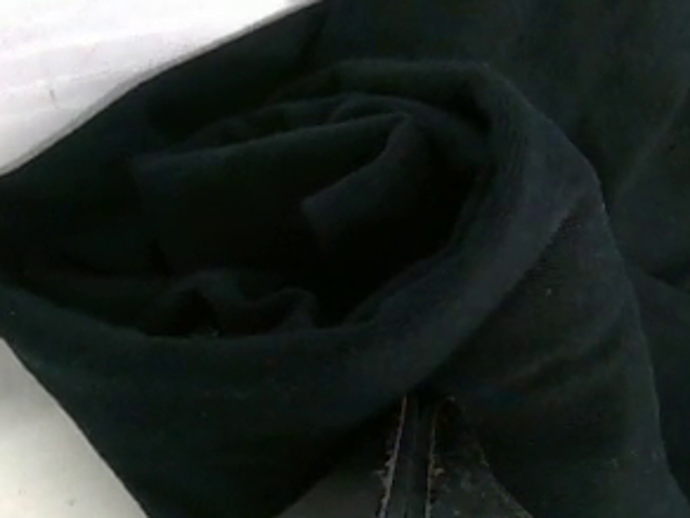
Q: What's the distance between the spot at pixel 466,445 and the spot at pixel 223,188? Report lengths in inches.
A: 2.3 inches
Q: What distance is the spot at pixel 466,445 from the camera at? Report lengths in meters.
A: 0.115 meters
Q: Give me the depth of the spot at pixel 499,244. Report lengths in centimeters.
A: 14.0 centimeters
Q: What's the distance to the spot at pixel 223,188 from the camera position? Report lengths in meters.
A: 0.146 meters
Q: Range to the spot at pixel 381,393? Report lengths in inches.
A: 5.2 inches
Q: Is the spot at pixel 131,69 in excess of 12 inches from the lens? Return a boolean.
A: false
